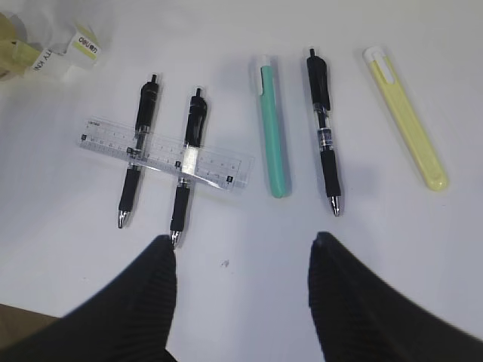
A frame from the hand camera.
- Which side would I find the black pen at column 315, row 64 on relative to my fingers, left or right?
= right
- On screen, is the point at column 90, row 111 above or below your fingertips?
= above
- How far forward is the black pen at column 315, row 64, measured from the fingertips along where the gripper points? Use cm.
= 22.6
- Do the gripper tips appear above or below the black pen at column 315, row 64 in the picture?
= below
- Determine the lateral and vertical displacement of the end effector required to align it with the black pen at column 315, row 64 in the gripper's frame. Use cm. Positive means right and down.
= [7.0, -2.2]
